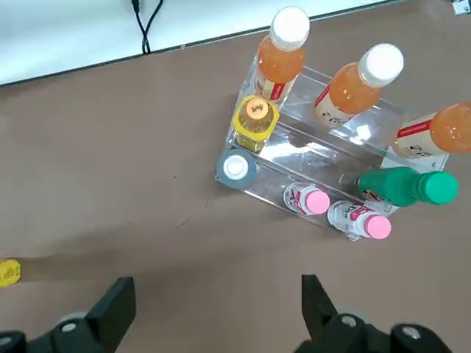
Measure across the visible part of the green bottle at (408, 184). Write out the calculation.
Physical span ~ 6.0 cm
Edge pixels: (408, 167), (408, 205)
Span in pixels = 205 - 167 = 38 px
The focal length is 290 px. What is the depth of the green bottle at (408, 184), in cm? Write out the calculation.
Depth = focal length * physical span / span in pixels = 290 * 6.0 / 38 = 45.8 cm
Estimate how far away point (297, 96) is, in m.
0.479
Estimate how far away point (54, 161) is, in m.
0.691
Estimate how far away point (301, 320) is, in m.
0.666
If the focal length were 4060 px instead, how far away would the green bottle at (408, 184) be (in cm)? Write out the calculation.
Depth = focal length * physical span / span in pixels = 4060 * 6.0 / 38 = 641.1 cm
